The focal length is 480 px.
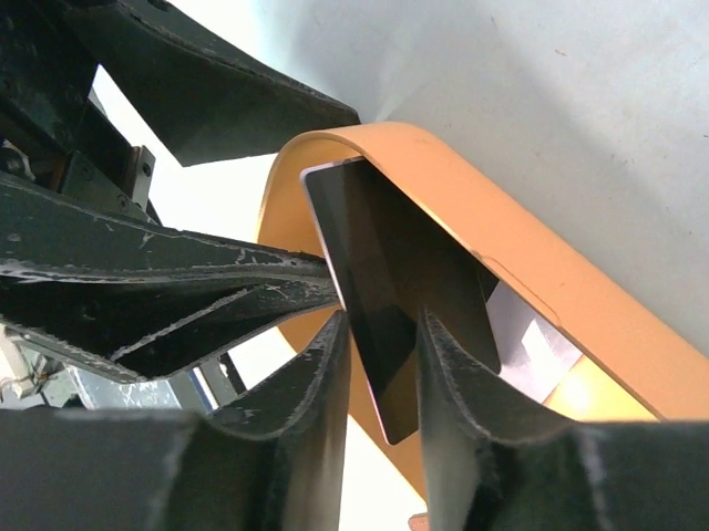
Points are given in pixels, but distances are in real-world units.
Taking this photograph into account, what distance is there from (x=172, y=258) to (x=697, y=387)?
13.5 cm

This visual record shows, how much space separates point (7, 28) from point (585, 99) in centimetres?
15.9

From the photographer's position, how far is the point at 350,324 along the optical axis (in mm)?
134

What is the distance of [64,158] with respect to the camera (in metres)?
0.148

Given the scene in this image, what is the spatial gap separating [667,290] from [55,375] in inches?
38.44

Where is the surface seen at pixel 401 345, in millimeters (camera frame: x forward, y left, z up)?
(143, -14, -24)

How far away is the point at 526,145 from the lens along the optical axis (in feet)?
0.481

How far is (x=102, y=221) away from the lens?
0.117 metres

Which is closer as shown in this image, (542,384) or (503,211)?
(503,211)

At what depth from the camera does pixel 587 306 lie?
12.0 cm

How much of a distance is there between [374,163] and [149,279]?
2.64 inches

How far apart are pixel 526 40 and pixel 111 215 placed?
0.403 ft

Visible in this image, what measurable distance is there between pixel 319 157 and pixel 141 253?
0.069 meters

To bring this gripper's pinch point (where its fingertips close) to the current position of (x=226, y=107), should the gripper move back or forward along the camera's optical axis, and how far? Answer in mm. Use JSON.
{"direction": "forward", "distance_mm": 27}

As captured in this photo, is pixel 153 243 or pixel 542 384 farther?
pixel 542 384

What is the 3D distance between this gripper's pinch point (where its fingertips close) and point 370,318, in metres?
0.012

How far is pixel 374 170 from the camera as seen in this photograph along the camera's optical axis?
0.143 metres

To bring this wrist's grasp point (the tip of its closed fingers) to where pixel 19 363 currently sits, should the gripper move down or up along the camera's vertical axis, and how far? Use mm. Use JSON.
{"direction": "down", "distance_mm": 167}

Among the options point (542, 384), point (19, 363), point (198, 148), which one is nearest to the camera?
point (542, 384)

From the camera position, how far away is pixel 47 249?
4.22 inches

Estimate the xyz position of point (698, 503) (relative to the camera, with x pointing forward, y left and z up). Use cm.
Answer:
(2.8, -2.1, -1.5)

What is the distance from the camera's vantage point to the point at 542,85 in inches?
5.40

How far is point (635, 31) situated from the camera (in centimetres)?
11.6

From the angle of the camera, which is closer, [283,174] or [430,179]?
[430,179]

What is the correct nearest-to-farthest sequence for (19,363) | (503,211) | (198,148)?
(503,211) < (198,148) < (19,363)

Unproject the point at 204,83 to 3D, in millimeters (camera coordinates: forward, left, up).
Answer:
(167, 51, 62)

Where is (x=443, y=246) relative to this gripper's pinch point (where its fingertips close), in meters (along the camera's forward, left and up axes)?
(0.008, -0.020, 0.023)
